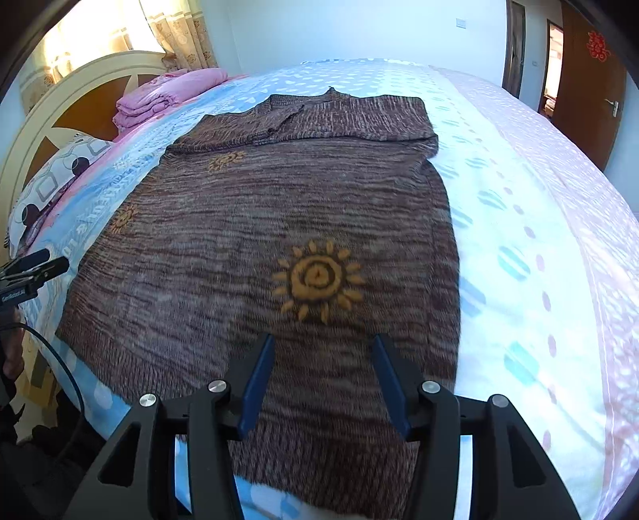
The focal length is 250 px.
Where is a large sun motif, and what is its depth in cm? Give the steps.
Location: (318, 279)
Edge pixels: (280, 282), (364, 282)
Size in pixels = 364 - 280 = 84 px
Actual size ~ 5.1 cm
Depth = focal length * actual size / size in pixels = 250 * 5.1 / 84 = 15.2 cm
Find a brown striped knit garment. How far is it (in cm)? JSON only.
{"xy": [296, 219], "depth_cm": 18.0}
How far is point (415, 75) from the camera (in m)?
0.58
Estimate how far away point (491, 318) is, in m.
0.12
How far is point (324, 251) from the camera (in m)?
0.16
